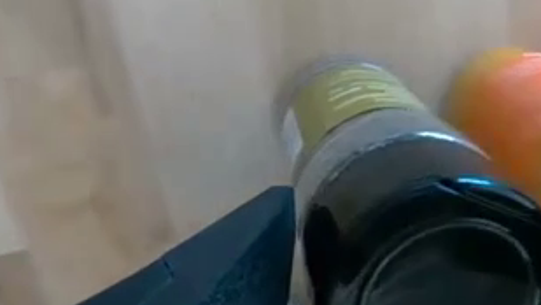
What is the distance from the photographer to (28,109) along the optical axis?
0.756 ft

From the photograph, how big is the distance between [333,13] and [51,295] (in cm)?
16.8

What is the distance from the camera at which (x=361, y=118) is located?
0.413 ft

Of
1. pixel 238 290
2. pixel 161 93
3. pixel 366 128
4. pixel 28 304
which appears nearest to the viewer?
pixel 238 290

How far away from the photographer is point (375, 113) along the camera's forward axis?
0.417 ft

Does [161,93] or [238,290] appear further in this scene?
[161,93]

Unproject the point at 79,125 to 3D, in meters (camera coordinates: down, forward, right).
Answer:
(-0.011, 0.233, -0.071)

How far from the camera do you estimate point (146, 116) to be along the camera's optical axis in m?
0.19

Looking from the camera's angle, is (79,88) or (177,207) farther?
(79,88)

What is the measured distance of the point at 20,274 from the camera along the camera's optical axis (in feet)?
0.83

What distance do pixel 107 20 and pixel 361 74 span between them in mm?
105

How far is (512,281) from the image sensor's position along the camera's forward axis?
9.1 cm

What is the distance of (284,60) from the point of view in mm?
183

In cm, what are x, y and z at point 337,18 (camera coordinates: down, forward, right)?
(-4.3, 17.9, 2.2)

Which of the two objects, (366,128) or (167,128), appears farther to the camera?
(167,128)

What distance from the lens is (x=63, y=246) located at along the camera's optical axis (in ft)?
0.82

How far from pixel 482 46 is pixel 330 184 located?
107 millimetres

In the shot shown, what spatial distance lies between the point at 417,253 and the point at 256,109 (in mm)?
108

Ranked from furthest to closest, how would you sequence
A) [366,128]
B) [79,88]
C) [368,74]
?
[79,88] → [368,74] → [366,128]

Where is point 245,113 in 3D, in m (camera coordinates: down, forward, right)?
(-0.013, 0.188, -0.007)

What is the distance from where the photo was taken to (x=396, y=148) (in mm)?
103

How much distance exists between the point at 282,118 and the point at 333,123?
5.7cm

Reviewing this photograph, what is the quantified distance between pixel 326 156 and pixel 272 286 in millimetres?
33
